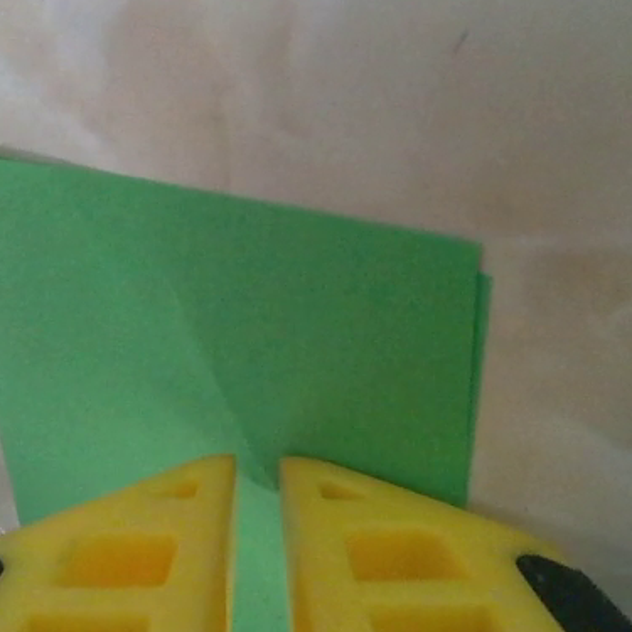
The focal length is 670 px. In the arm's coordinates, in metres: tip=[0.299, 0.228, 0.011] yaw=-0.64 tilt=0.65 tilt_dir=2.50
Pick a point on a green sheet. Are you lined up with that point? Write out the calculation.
Green sheet: at (164, 324)
Where the gripper would land, going straight down: (270, 482)
Offset right in the picture ≈ -0.018 m
Offset up in the picture ≈ 0.020 m
Picture right, in the arm's axes = (cos(yaw), sin(yaw)) = (cos(-0.64), sin(-0.64)) = (0.802, -0.597)
Picture up, in the arm's axes = (-sin(yaw), cos(yaw)) = (0.597, 0.802)
Move = offset right × picture right + offset up × picture up = -0.018 × (0.802, -0.597) + 0.020 × (0.597, 0.802) = (-0.002, 0.027) m
Target = tip + move = (0.299, 0.228) + (-0.002, 0.027) = (0.297, 0.255) m
Length of the move = √((-0.002)² + 0.027²) = 0.027 m
Lined up (within 0.02 m)? 0.027 ≥ 0.02, so no
